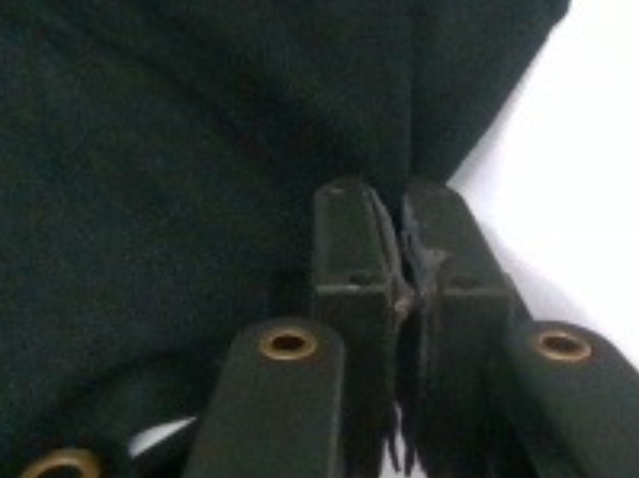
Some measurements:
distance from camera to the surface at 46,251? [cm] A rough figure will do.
About 14cm.
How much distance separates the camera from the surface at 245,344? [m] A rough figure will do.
About 0.07m.
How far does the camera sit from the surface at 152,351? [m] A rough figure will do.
About 0.14m.
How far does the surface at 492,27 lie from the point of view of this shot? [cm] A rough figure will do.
About 13cm.
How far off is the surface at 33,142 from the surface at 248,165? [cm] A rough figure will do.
About 5cm.
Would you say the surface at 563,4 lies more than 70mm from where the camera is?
Yes.
